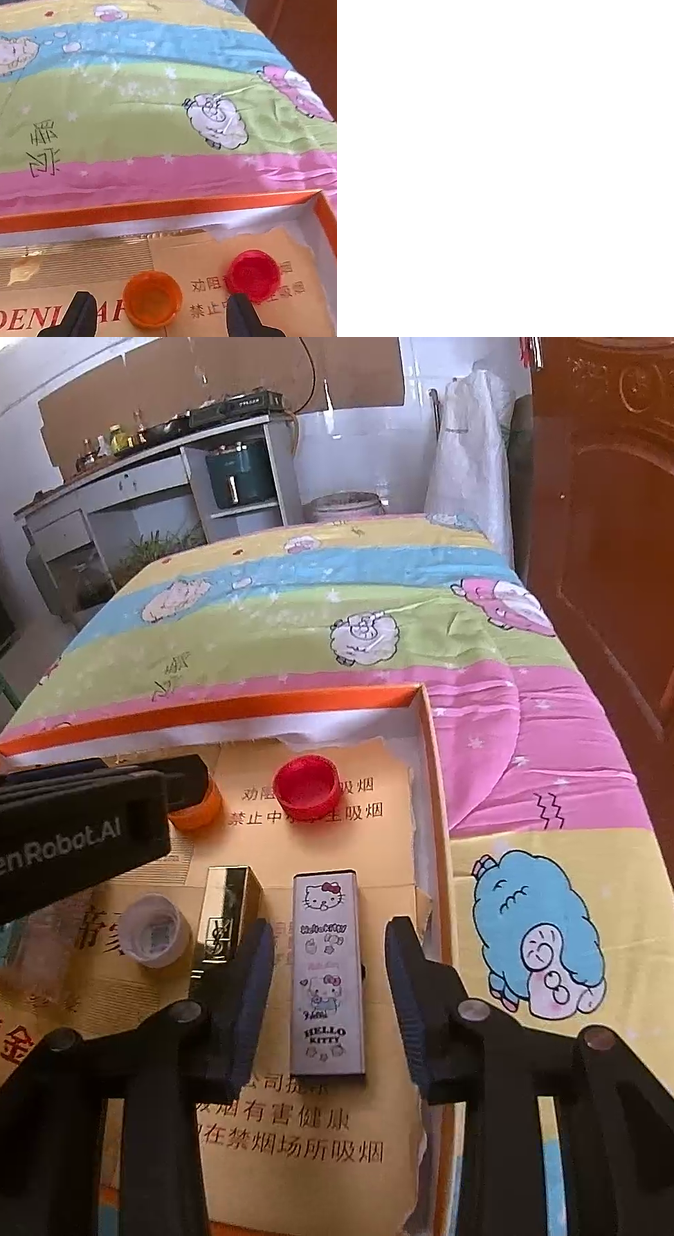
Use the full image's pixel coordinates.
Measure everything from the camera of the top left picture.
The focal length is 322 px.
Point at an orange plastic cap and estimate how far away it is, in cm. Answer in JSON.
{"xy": [152, 298], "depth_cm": 16.5}
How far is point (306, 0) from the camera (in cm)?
60.8
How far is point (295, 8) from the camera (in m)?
0.659
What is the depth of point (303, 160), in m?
0.250
